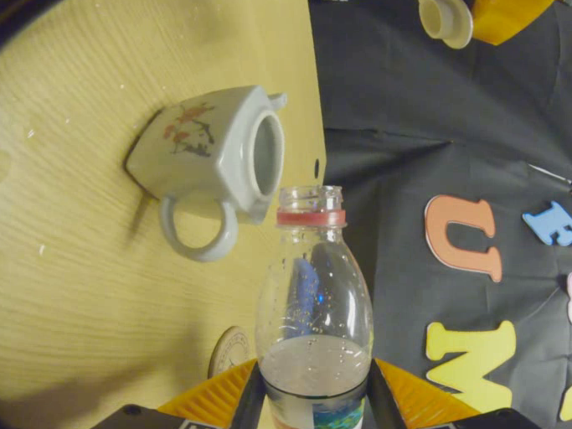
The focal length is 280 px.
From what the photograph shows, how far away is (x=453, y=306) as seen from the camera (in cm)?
57.0

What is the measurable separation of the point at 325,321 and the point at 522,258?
0.874 m

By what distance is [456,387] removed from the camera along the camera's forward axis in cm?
43.6

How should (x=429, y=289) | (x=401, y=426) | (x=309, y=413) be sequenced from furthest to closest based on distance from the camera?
(x=429, y=289), (x=309, y=413), (x=401, y=426)

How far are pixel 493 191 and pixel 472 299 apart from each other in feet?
1.357

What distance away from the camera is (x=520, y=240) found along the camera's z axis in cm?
63.3

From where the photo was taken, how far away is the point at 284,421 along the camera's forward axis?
0.097 meters

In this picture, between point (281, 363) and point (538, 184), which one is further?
point (538, 184)

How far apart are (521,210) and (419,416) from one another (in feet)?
3.116

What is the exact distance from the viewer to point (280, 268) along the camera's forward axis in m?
0.108

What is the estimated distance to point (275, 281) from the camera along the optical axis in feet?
0.353

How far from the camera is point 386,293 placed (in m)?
0.611

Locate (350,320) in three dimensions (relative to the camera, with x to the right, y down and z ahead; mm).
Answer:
(25, 46, 98)

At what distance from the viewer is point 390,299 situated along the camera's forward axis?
0.604 m

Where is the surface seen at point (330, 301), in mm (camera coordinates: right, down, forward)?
(17, 37, 99)

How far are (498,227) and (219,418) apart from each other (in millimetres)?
898

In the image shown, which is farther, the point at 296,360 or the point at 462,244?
the point at 462,244
